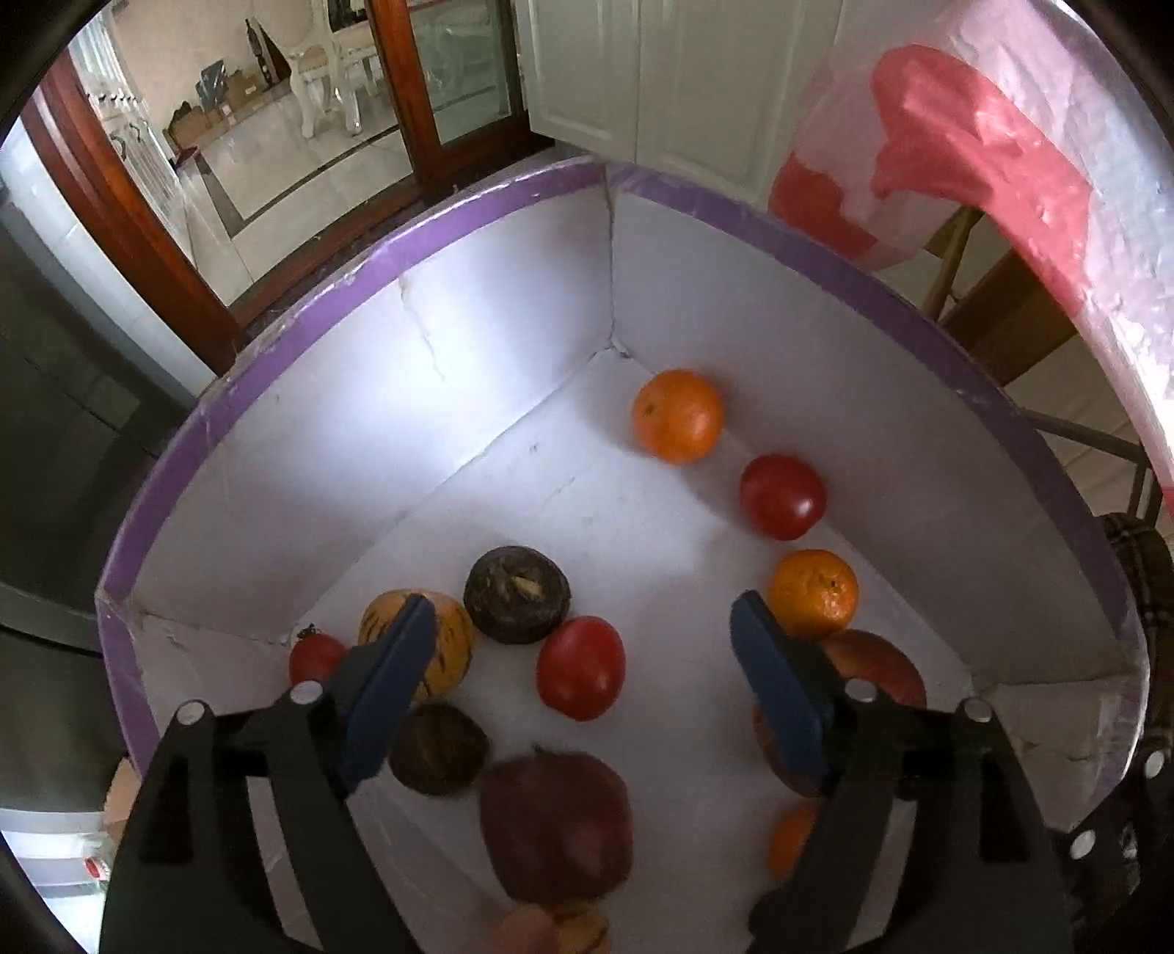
- the dark mangosteen, width
(a) 5.5cm (b) 3.9cm (c) 2.8cm (d) 7.8cm
- b
- please estimate depth for the red tomato
(a) 6.8cm (b) 3.1cm (c) 14.9cm
- c
- Report the point-to-point distance between the dark mangosteen at (515, 595) and the striped yellow melon at (447, 630).
(a) 1.7cm (b) 2.8cm (c) 4.6cm
- b
- what depth is the blurred dark red apple at
(a) 59.5cm (b) 11.0cm (c) 33.9cm (d) 19.3cm
- b
